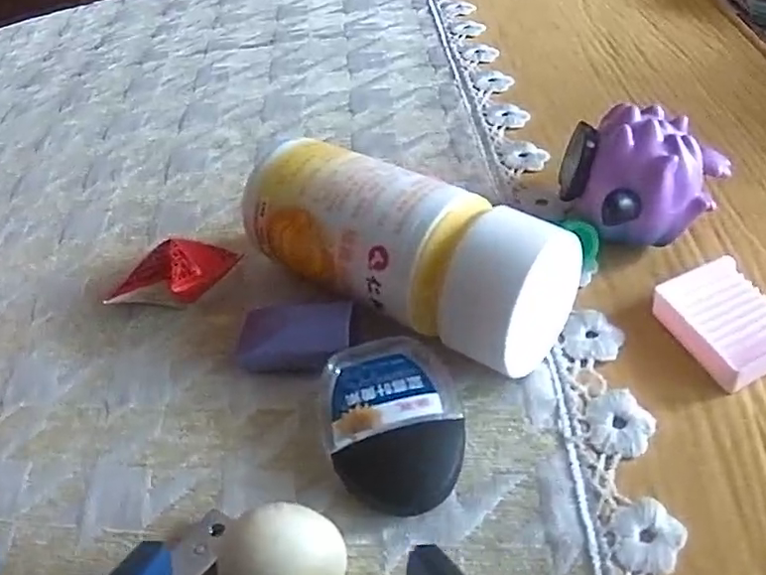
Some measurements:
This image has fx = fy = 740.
**Question:** If the purple spiky toy were moved halfway toward the yellow-and-white bottle located at [410, 251], would it then be left of the yellow-and-white bottle located at [410, 251] in the camera's view?
**Answer:** No

**Question:** After a pan to centre the pink ridged tray located at [732, 323] that stops halfway, on which side of centre does the pink ridged tray located at [732, 323] remain, right or left?
**Answer:** Right

**Question:** From the camera's spot, on which side of the red packet located at [177, 273] should I tell someone to look for the purple spiky toy, right or left?
**Answer:** Right

**Question:** If the frame were rotated by two half-turns, where would the purple block located at [296, 336] sit relative to the red packet located at [177, 273], left or right?
**Answer:** Right

**Question:** Two boxes are each made to snugly fit one item, the purple block located at [296, 336] or the yellow-and-white bottle located at [410, 251]. Which box is made for the yellow-and-white bottle located at [410, 251], the bigger box or the smaller box?
**Answer:** The bigger box

